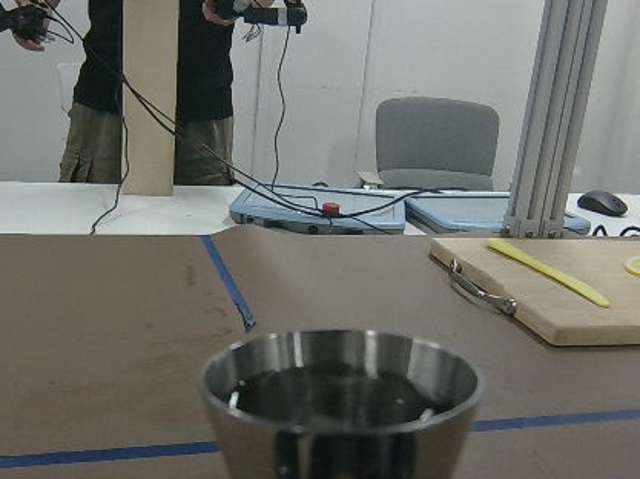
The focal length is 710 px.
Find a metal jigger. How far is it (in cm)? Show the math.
Pixel: (358, 465)
Edges: (229, 471), (451, 471)
Size in the image = 451 − 229 = 222 px
Physical size ≈ 5.9 cm
Distance = focal length × physical size ÷ size in the image = 710 × 5.9 ÷ 222 = 18.9 cm
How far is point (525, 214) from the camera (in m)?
0.835
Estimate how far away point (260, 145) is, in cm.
274.8
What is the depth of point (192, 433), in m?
0.404
